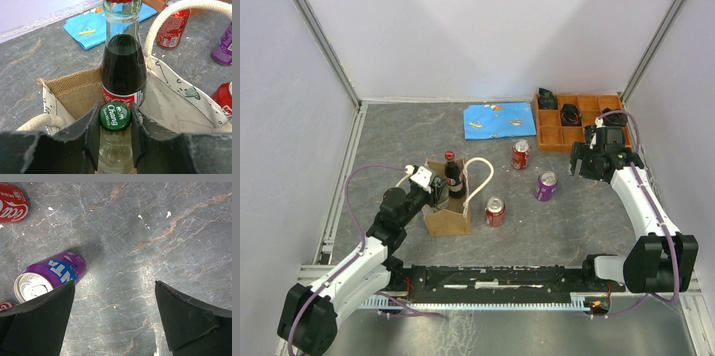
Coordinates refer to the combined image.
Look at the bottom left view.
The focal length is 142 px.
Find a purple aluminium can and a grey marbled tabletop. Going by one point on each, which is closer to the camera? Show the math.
Purple aluminium can: at (51, 273), depth ≈ 17.7 cm
Grey marbled tabletop: at (145, 236), depth ≈ 25.1 cm
Compare the depths: 17.7 < 25.1
Answer: purple aluminium can
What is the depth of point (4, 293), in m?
0.322
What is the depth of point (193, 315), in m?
0.074
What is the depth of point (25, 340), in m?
0.072
